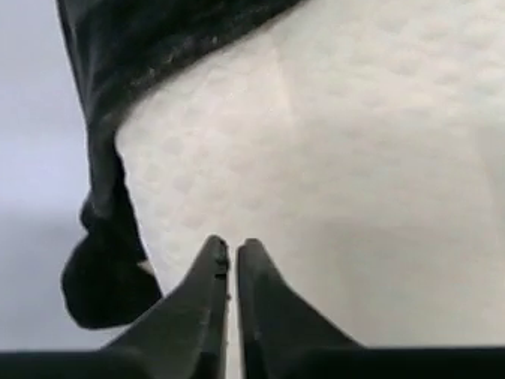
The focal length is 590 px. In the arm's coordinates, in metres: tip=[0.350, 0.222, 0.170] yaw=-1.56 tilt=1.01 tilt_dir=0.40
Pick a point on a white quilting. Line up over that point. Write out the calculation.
White quilting: pixel (433, 140)
Where the gripper would land: (410, 216)
Gap right in the picture ≈ 0.035 m
Gap up in the picture ≈ 0.031 m
Picture right, in the arm's axes = (cos(yaw), sin(yaw)) = (cos(-1.56), sin(-1.56)) = (0.011, -1.000)
Picture up, in the arm's axes = (-sin(yaw), cos(yaw)) = (1.000, 0.011)
Move = gap right × picture right + gap up × picture up = 0.035 × (0.011, -1.000) + 0.031 × (1.000, 0.011) = (0.031, -0.035) m
Goal = tip + move = (0.350, 0.222) + (0.031, -0.035) = (0.381, 0.187) m
Distance to move = √(0.031² + (-0.035)²) = 0.047 m
Lined up already (within 0.02 m)? 0.047 ≥ 0.02, so no
